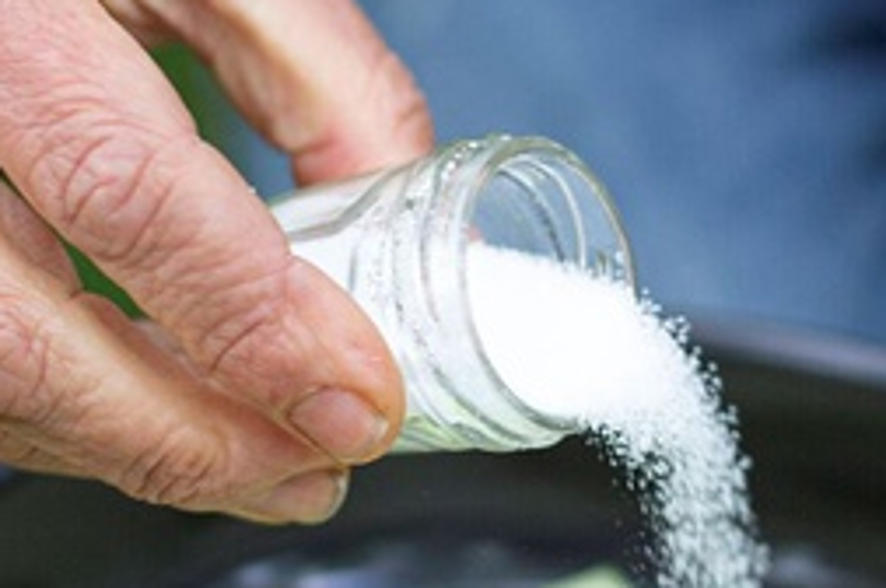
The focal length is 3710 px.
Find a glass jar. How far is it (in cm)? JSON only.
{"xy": [432, 271], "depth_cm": 47.6}
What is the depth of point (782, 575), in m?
0.594
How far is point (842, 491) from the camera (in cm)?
59.1
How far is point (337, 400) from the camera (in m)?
0.470
